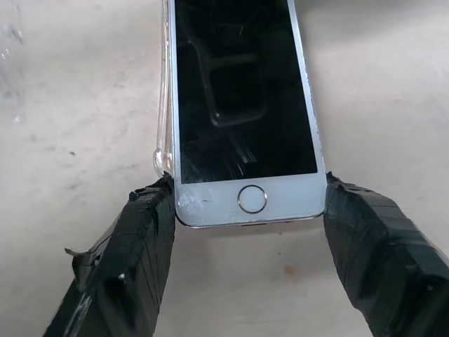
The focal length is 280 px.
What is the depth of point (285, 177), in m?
0.100
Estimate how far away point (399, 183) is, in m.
0.116
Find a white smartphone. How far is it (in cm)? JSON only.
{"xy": [248, 163], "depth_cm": 10.2}
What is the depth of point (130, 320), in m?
0.061
